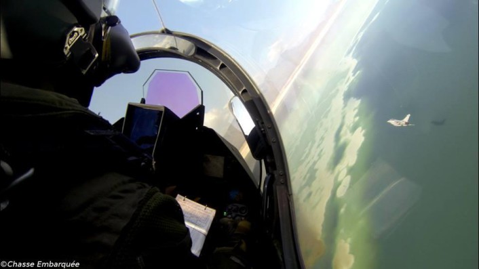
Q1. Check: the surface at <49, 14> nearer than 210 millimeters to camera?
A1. No

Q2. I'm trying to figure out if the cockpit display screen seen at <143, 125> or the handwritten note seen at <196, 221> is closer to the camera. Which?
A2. The handwritten note

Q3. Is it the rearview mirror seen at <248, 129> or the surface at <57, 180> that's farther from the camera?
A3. The rearview mirror seen at <248, 129>

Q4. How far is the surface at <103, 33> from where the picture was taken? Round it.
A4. Roughly 59 centimeters

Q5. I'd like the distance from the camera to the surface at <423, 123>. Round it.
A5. Roughly 44 centimeters

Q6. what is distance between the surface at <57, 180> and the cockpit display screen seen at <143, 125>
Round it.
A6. Roughly 47 centimeters

